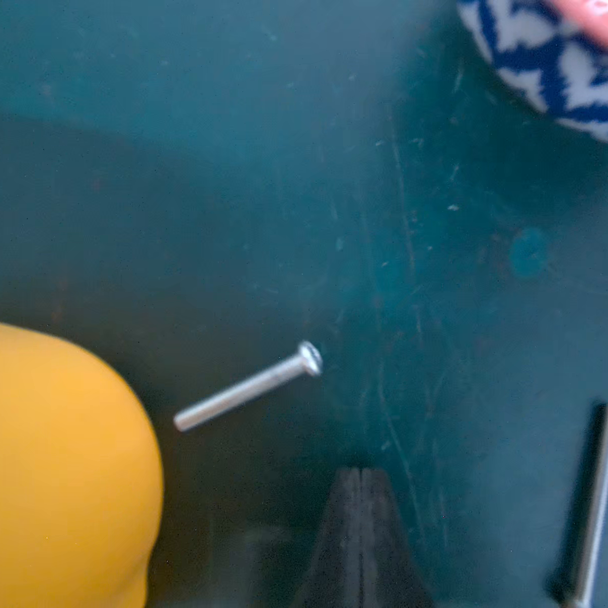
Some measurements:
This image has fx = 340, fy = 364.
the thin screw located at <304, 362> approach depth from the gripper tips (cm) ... 2.0
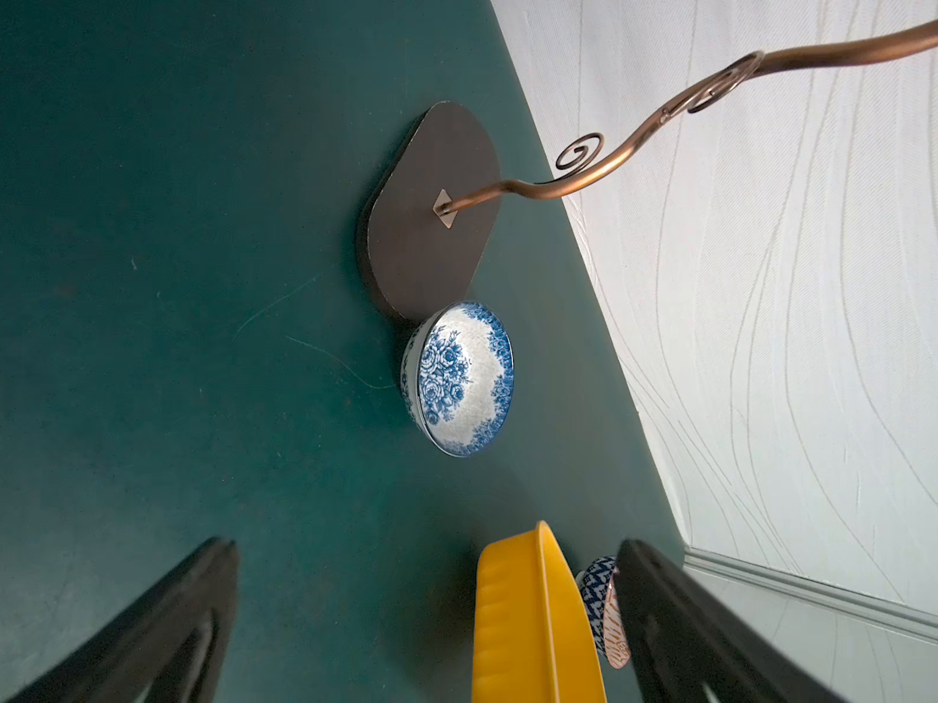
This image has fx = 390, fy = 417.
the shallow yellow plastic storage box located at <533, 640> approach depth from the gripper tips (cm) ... 8.7
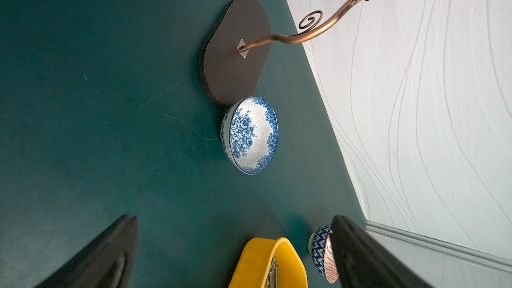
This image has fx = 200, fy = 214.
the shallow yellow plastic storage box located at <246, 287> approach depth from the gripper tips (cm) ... 8.8
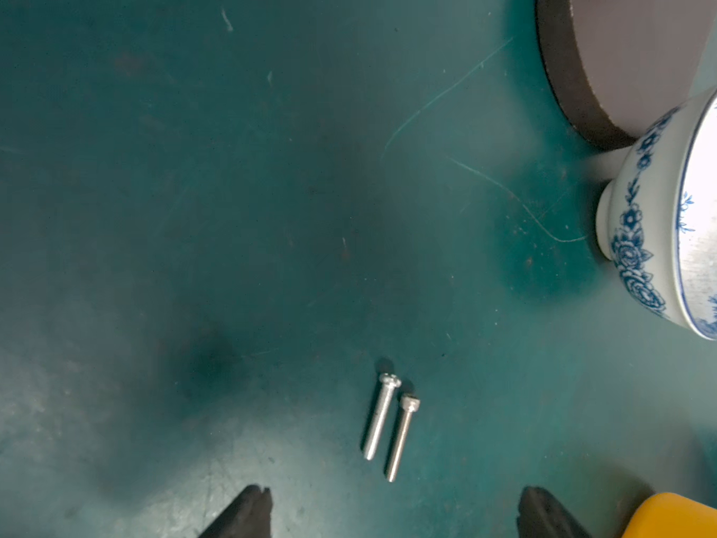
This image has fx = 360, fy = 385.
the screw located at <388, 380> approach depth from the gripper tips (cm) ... 5.3
